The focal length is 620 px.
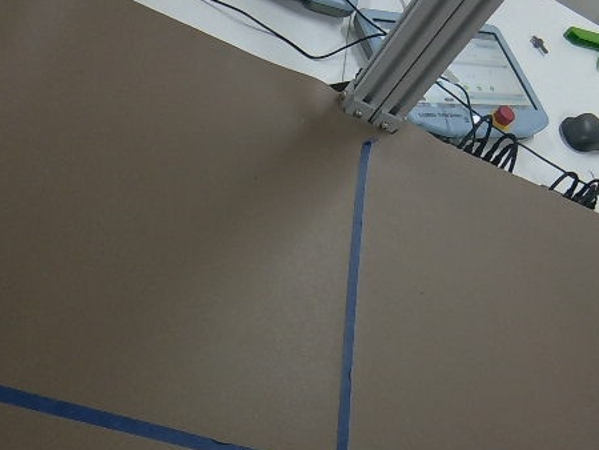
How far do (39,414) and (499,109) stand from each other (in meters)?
0.743

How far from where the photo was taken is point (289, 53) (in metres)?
0.845

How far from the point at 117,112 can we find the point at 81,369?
23.0 cm

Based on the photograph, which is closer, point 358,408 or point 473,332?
point 358,408

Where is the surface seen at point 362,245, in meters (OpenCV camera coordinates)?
(0.059, 0.019, 0.580)

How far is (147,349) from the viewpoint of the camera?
1.453 feet

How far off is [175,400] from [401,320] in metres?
0.220

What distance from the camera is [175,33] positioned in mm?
619

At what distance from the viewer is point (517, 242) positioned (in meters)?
0.679

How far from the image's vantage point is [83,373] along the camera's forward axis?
1.364ft

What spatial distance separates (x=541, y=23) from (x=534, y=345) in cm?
82.9

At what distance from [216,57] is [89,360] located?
1.094ft

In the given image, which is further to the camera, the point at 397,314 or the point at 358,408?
the point at 397,314

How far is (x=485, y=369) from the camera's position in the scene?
0.565 m

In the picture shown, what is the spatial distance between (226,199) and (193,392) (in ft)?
0.573

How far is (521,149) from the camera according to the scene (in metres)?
0.964

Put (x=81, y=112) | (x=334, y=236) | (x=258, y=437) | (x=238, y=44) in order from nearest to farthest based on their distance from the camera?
(x=258, y=437), (x=81, y=112), (x=334, y=236), (x=238, y=44)

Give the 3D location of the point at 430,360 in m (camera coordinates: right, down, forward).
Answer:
(0.117, 0.121, 0.545)

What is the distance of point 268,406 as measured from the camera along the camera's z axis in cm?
45.7

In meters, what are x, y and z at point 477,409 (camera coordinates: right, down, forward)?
(0.158, 0.164, 0.538)

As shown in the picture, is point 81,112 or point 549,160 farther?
point 549,160

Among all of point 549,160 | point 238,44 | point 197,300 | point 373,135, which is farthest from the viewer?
point 549,160

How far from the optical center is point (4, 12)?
1.786 feet
